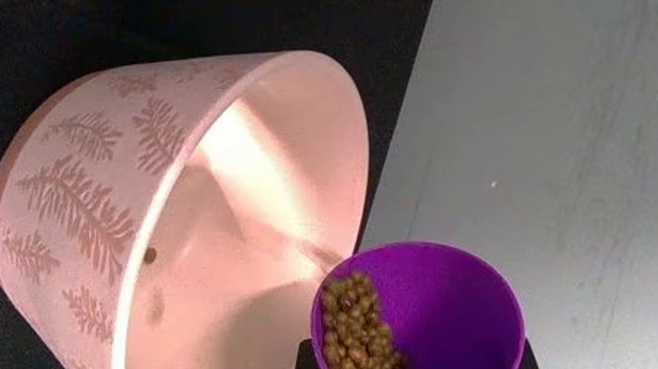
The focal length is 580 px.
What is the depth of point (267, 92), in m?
0.216
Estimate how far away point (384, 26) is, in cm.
40.5
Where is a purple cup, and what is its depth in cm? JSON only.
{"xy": [451, 308], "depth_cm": 16.3}
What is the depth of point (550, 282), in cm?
69.6
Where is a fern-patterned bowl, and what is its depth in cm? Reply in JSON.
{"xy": [240, 216], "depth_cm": 25.3}
